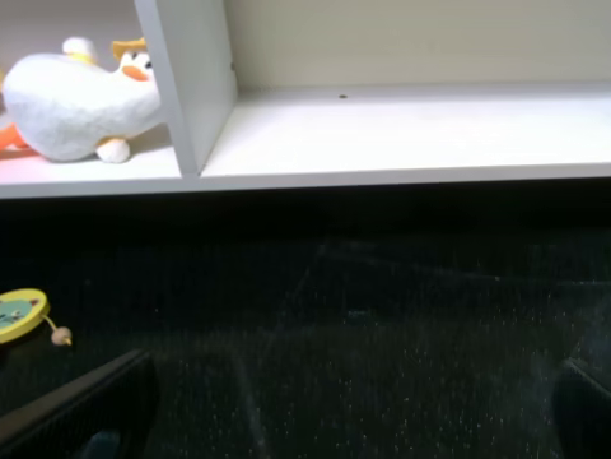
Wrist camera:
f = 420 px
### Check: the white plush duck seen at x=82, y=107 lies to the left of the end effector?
yes

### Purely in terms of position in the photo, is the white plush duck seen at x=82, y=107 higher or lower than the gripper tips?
higher

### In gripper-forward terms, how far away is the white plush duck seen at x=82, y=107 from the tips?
about 216 mm

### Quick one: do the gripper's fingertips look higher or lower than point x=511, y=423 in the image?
higher

